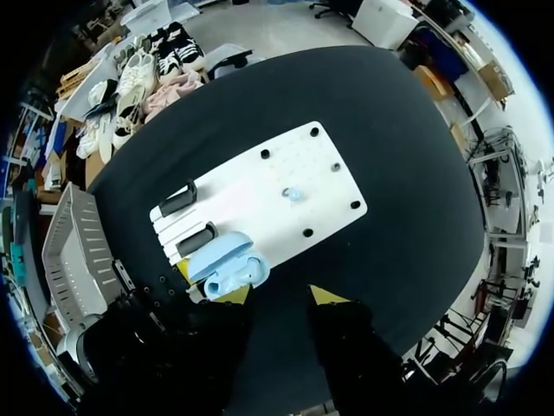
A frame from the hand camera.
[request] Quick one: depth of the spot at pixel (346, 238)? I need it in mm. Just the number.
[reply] 255
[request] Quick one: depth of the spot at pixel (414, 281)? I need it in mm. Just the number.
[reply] 266
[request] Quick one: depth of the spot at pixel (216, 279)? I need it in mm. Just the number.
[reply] 112
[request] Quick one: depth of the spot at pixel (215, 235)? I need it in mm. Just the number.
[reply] 208
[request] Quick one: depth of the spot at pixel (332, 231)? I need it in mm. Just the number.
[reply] 247
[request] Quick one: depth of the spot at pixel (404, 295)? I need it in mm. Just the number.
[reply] 264
